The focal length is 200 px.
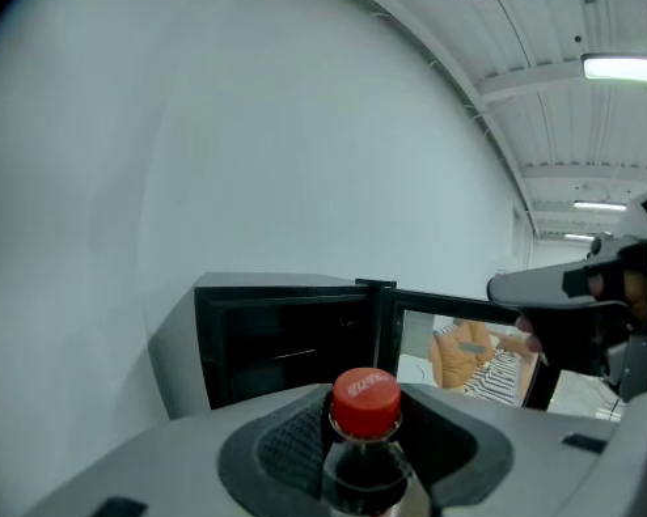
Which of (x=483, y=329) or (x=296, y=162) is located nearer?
(x=483, y=329)

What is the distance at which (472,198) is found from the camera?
1487mm

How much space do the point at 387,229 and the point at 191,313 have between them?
2.856 ft

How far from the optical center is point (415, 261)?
1069 millimetres

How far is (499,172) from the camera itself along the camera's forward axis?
1981 mm

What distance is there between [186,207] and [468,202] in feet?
6.27

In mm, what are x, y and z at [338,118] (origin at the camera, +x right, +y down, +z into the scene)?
(45, -621, 798)

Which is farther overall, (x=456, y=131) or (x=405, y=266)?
(x=456, y=131)

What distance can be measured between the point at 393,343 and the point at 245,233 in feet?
1.78

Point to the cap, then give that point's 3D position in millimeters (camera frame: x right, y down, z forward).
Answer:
(366, 401), at (17, 63, 72)

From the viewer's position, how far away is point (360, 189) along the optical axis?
0.86 m

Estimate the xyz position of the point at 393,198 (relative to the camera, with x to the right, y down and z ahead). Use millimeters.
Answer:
(352, -320, 969)

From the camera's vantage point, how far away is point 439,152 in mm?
1204

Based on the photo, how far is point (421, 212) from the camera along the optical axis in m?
1.09

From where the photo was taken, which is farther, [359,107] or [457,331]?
[359,107]

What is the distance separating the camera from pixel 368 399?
7.2 cm

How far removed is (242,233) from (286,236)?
146 mm

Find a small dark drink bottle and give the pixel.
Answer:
(362, 484)

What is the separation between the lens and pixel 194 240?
55.4cm
